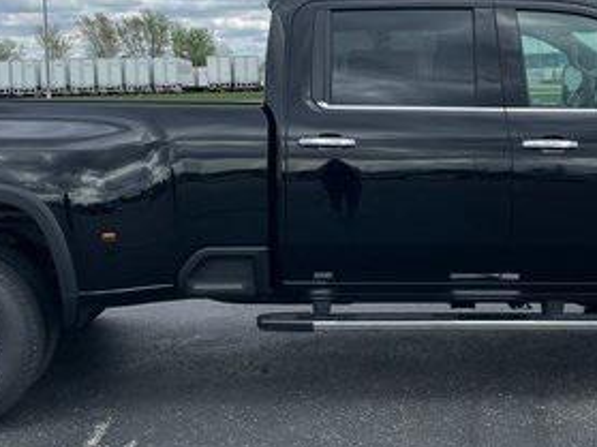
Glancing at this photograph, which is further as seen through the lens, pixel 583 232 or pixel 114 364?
pixel 114 364

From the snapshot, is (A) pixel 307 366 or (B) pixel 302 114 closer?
(B) pixel 302 114

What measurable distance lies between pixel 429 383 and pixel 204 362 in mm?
1313

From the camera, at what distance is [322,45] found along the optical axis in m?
5.37

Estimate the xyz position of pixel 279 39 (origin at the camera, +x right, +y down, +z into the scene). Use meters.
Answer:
(-0.09, -0.88, 5.39)

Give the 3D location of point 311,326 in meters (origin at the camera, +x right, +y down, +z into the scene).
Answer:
(0.06, 0.47, 5.26)

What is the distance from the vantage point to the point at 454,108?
524 centimetres

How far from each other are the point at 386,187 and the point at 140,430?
1.56m

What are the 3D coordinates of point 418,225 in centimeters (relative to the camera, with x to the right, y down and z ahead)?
(55, 1, 519)

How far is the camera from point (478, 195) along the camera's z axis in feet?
16.9

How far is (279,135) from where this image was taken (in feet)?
17.0

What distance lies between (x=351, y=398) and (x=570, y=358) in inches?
54.5

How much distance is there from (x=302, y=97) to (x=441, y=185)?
2.52 feet

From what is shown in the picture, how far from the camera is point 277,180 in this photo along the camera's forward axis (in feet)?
17.0

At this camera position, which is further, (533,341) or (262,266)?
(533,341)

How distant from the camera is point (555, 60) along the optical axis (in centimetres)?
529

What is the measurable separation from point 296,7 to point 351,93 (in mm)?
519

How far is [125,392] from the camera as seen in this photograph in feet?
19.2

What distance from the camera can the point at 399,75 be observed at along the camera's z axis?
17.5ft

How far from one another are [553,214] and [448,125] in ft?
2.08

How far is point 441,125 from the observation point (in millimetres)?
5182
